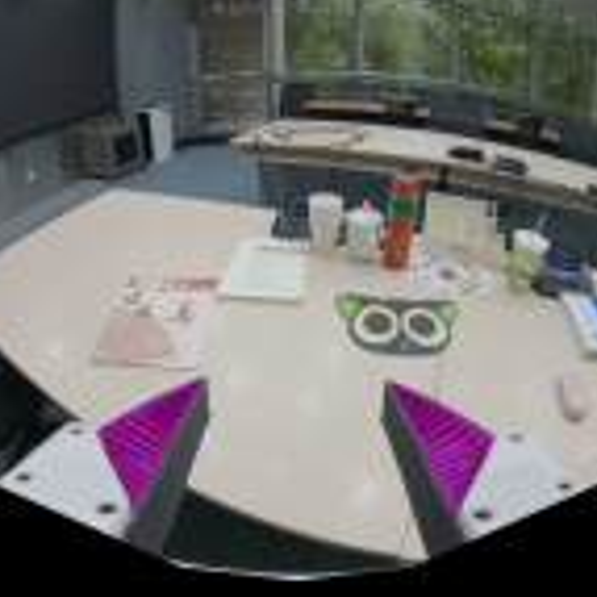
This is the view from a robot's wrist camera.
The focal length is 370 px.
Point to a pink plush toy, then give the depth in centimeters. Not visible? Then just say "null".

null

Say the depth of the big pale table at (290, 369). Not visible? Then just say "null".

Roughly 59.8 centimeters.

quick q: point (319, 248) under 180 centimeters from the cam? Write 1 for yes and 0 for no.

1

Depth check: which is nearer the camera, the red bottle or point (48, 361)? Not visible? Then just say "null".

Point (48, 361).

what is distance of point (144, 2) to the camera

Roughly 332.0 centimeters.

